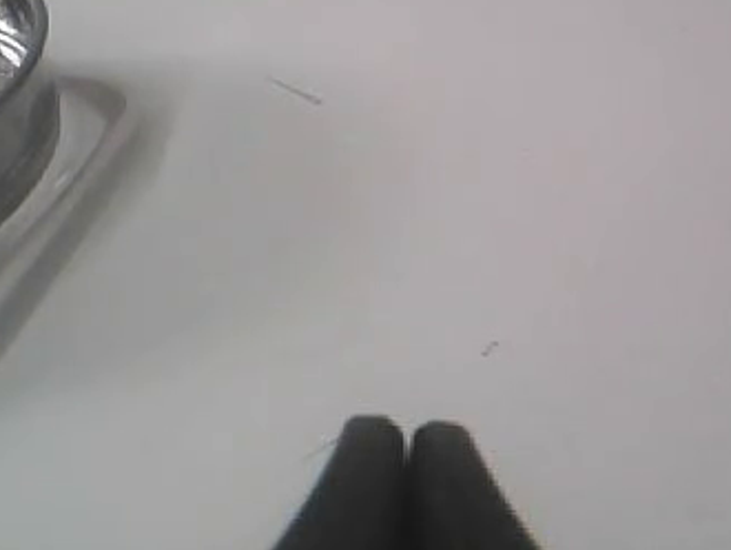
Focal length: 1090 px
What depth would a depth sensor at the camera report for pixel (167, 324)?

From the viewpoint of this photo, pixel (167, 324) is 0.369 meters away.

What depth would a depth sensor at the camera report for pixel (40, 69)?

From the viewpoint of this photo, pixel (40, 69) is 0.413 meters away.

What depth would a depth sensor at the camera report for pixel (550, 196)?

From the viewpoint of this photo, pixel (550, 196) is 0.403 meters away.

What depth would a depth sensor at the camera report for pixel (650, 23)?

From the viewpoint of this photo, pixel (650, 23) is 0.498 meters away.

What depth would a depth sensor at the camera report for pixel (377, 138)?

From the viewpoint of this photo, pixel (377, 138) is 0.442 meters away.

What depth would a depth sensor at the camera report for pixel (521, 296)?

From the viewpoint of this photo, pixel (521, 296) is 0.364 meters away.

